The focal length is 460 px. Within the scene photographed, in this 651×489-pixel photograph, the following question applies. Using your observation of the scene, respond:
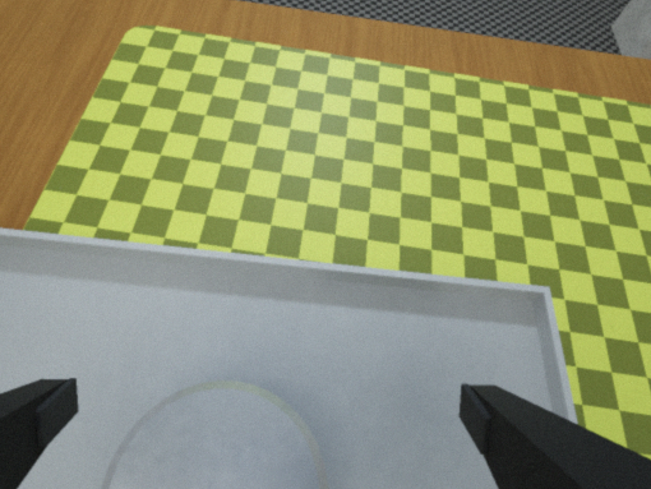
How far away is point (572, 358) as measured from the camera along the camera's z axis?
0.835 feet

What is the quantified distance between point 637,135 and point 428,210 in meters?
0.183

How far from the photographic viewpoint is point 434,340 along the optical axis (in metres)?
0.247

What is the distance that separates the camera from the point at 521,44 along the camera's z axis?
38.4cm

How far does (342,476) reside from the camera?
210 mm

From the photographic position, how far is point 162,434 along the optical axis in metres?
0.177

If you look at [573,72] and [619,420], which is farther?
[573,72]

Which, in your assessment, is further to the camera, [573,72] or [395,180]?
[573,72]

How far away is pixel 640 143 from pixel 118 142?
36.6 centimetres

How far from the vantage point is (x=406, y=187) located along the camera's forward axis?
297mm

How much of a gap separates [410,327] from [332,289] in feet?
0.151

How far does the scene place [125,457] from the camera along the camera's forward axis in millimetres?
172

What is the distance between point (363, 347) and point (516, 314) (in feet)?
0.294

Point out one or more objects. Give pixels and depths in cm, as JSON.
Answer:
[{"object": "tray", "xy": [245, 326], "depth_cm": 23.8}]

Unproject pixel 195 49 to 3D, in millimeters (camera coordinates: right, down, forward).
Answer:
(-97, -146, 337)

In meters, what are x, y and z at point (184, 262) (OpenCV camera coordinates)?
(-0.077, 0.010, 0.247)

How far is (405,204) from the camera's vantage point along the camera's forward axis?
0.290 m
